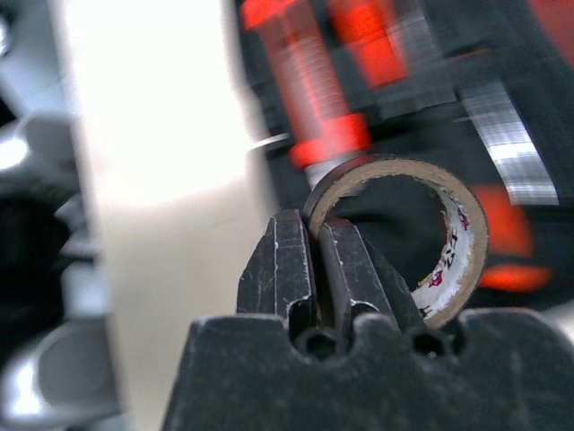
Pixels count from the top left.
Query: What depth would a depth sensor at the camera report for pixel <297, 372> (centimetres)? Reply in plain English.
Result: The camera is 5.2cm from pixel <297, 372>.
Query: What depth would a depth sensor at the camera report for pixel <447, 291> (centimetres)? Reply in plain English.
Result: The camera is 9.9cm from pixel <447, 291>.
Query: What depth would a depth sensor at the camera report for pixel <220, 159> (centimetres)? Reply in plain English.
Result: The camera is 21.9cm from pixel <220, 159>.
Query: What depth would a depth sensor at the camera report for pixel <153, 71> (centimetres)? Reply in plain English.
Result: The camera is 25.0cm from pixel <153, 71>.
